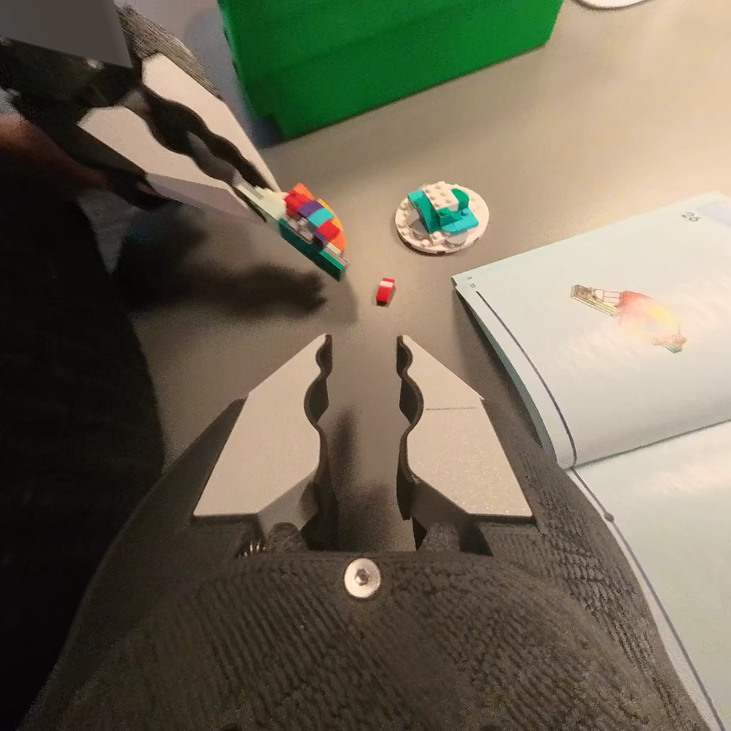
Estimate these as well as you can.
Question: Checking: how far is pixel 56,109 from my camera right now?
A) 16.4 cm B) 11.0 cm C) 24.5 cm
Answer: A

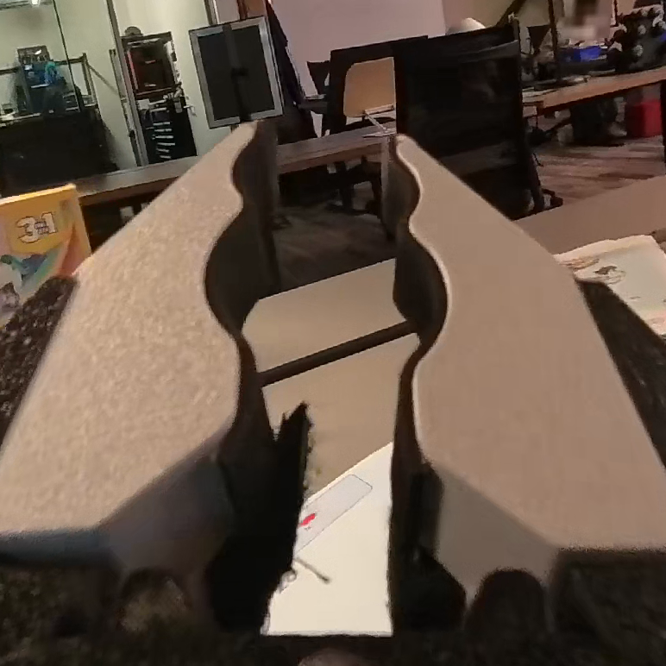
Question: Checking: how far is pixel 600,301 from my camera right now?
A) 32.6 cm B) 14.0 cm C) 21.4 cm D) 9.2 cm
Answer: D

